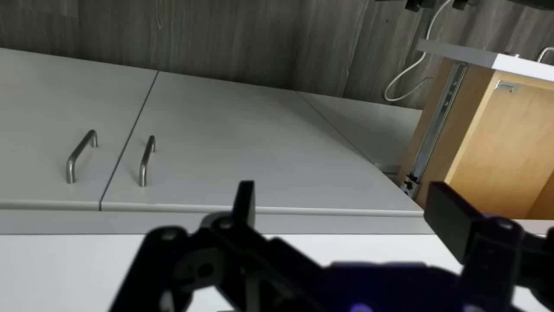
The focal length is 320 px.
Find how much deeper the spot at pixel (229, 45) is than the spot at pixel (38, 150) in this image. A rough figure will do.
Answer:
roughly 658 mm
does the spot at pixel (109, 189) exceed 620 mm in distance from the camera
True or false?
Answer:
false
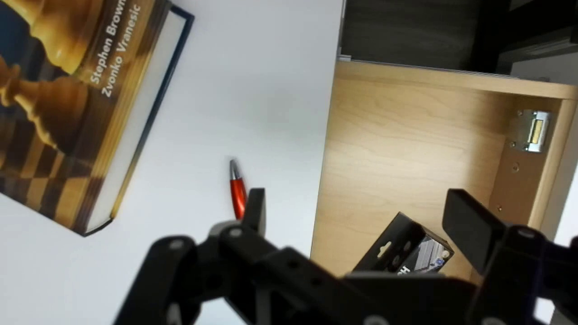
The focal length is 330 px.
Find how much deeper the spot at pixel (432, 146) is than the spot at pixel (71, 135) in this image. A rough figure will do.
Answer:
roughly 160 mm
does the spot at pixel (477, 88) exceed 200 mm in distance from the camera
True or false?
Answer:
true
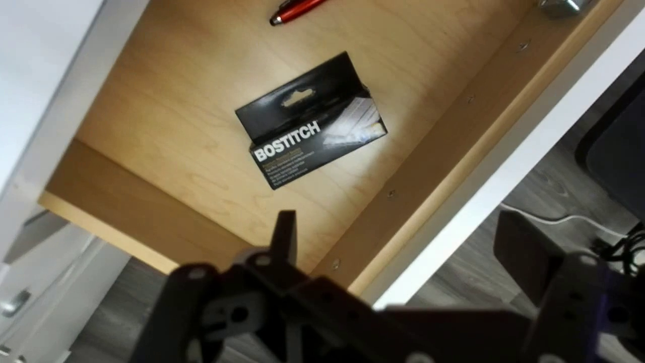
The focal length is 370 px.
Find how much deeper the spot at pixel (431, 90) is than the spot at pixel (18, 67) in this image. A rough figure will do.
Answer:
roughly 167 mm
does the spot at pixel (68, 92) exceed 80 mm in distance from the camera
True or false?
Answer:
true
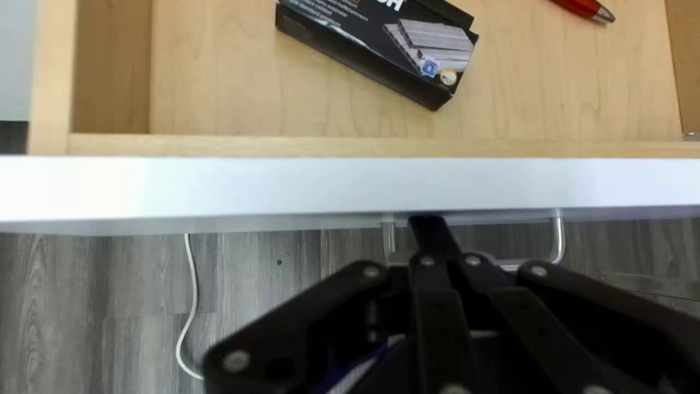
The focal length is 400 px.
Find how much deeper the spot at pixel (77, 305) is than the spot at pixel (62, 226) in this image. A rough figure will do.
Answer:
roughly 705 mm
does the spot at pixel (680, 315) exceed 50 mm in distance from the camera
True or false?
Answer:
true
